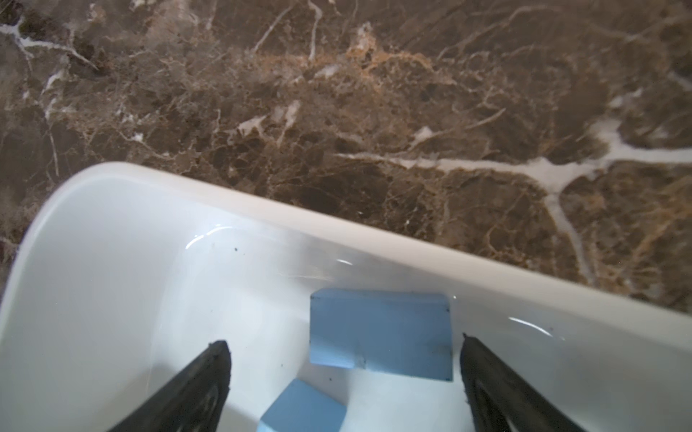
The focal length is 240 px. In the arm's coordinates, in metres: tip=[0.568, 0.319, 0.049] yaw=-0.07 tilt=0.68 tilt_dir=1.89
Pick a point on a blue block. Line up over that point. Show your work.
Blue block: pixel (380, 333)
Spot straight below the gripper: (352, 343)
Gap right in the image ≈ 0.013 m
Gap up in the image ≈ 0.005 m
Image right, in the arm's axes = (cos(yaw), sin(yaw)) = (cos(-0.07), sin(-0.07)) = (0.998, -0.070)
Image up, in the arm's axes = (-sin(yaw), cos(yaw)) = (0.070, 0.998)
Move = gap right × image right + gap up × image up = 0.013 × (0.998, -0.070) + 0.005 × (0.070, 0.998) = (0.013, 0.004) m
Goal = tip + move = (0.568, 0.319) + (0.013, 0.004) = (0.581, 0.323) m
Length of the move = √(0.013² + 0.004²) = 0.014 m
Already lined up (within 0.02 m)? 0.014 < 0.02, so yes
